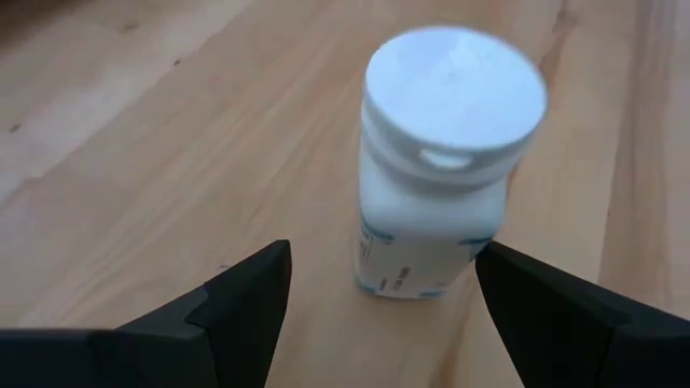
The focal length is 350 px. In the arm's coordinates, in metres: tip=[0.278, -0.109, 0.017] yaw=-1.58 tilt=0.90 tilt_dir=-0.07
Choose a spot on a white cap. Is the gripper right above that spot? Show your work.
White cap: at (456, 98)
Spot straight below the gripper: (380, 258)
Offset right in the picture ≈ 0.006 m
Offset up in the picture ≈ 0.011 m
Picture right, in the arm's axes = (cos(yaw), sin(yaw)) = (cos(-1.58), sin(-1.58)) = (-0.009, -1.000)
Picture up, in the arm's axes = (-sin(yaw), cos(yaw)) = (1.000, -0.009)
Move = offset right · picture right + offset up · picture up = 0.006 · (-0.009, -1.000) + 0.011 · (1.000, -0.009) = (0.011, -0.006) m
Target = tip + move = (0.278, -0.109) + (0.011, -0.006) = (0.289, -0.115) m
Length of the move = √(0.011² + (-0.006)²) = 0.013 m
Lined up (within 0.02 m)? 0.013 < 0.02, so yes
